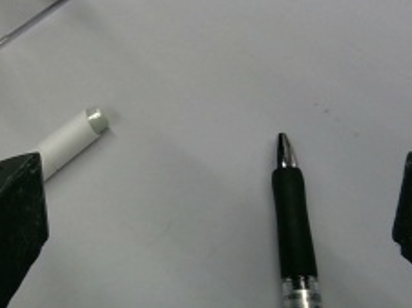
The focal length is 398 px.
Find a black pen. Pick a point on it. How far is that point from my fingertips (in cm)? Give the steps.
Where the fingertips would meet: pixel (214, 165), depth: about 11.2 cm
Black pen: pixel (294, 225), depth: about 13.7 cm
Ahead = object depth - fingertip depth = 13.7 - 11.2 = 2.5 cm
Right of the fingertips: about 3.0 cm
Down from the fingertips: about 2.2 cm
Total distance = sqrt(ahead^2 + right^2 + down^2) = sqrt(2.5^2 + 3.0^2 + 2.2^2) = 4.5 cm
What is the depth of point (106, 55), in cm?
18.9
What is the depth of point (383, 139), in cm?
15.7
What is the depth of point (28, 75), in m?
0.186
